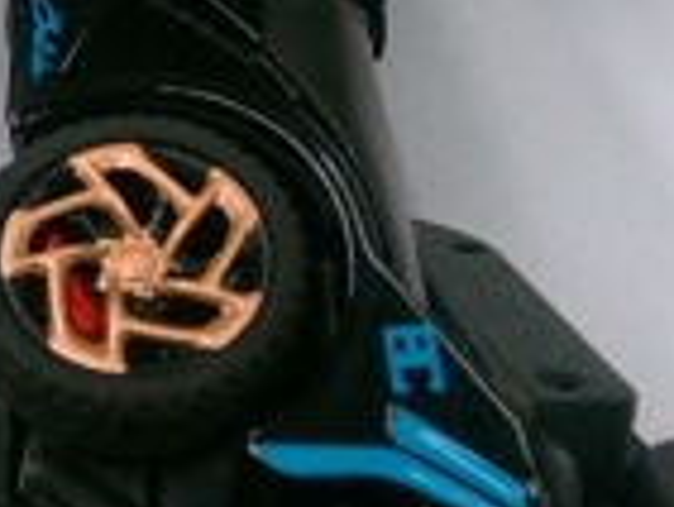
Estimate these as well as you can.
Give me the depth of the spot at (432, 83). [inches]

6 in

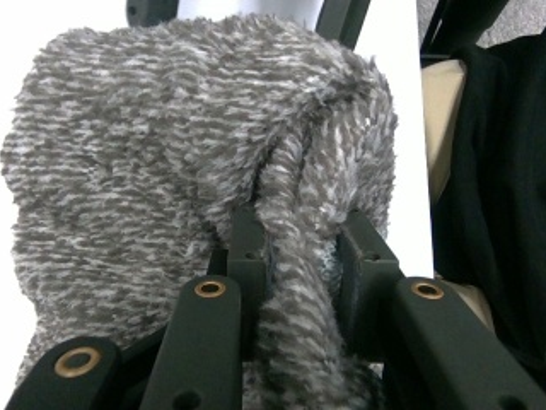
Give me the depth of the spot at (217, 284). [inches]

3 in

